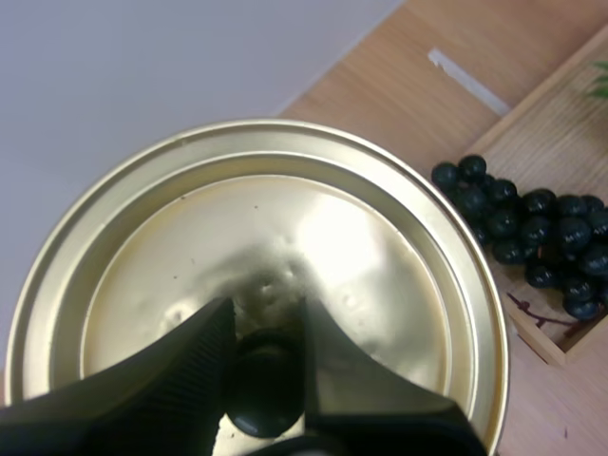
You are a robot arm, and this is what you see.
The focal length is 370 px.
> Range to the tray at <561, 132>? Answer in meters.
Approx. 0.302 m
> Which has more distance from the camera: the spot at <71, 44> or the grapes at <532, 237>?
The spot at <71, 44>
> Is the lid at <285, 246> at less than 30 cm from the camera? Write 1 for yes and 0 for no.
1
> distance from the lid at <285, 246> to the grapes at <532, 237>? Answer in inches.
Approx. 7.6 in
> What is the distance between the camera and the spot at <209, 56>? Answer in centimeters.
Approx. 33.8 cm
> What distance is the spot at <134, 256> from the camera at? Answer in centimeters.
Approx. 14.5 cm
